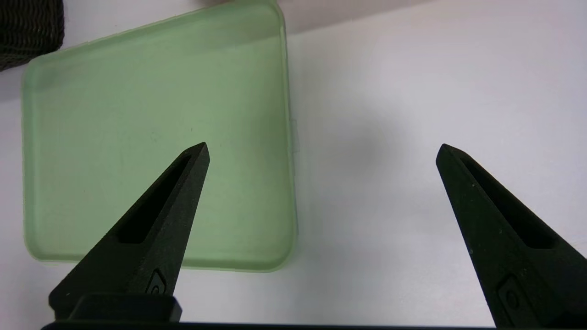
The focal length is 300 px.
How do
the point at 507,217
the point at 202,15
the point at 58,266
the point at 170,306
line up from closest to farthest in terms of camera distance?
the point at 170,306 < the point at 507,217 < the point at 202,15 < the point at 58,266

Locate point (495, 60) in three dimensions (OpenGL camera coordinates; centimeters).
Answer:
(15.8, 8.4, -23.3)

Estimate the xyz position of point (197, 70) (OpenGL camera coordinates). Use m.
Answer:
(-0.106, 0.104, -0.320)

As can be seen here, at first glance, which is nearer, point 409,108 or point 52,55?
point 409,108

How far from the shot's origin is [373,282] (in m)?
0.257

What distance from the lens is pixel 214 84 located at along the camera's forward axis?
31.3 centimetres

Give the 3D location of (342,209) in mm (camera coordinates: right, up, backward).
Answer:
(42, -38, -268)

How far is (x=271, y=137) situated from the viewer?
29.1cm

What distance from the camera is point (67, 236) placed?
1.241 ft

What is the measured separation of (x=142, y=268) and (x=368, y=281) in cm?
22.9

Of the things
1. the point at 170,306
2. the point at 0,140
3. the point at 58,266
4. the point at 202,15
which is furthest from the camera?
the point at 0,140

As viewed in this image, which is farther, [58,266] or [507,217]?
[58,266]

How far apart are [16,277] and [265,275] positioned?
0.381 metres

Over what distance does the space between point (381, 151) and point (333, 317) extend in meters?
0.154

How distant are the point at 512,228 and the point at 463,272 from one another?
182 mm

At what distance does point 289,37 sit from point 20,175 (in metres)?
0.422

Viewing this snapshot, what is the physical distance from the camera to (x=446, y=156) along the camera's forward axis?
0.359 feet

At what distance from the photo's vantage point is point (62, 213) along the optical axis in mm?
382

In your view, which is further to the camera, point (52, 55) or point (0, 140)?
point (0, 140)

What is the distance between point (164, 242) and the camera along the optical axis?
0.257ft

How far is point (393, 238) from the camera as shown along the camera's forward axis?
9.98 inches

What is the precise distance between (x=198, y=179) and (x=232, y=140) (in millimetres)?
200

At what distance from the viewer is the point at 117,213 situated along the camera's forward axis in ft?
1.154
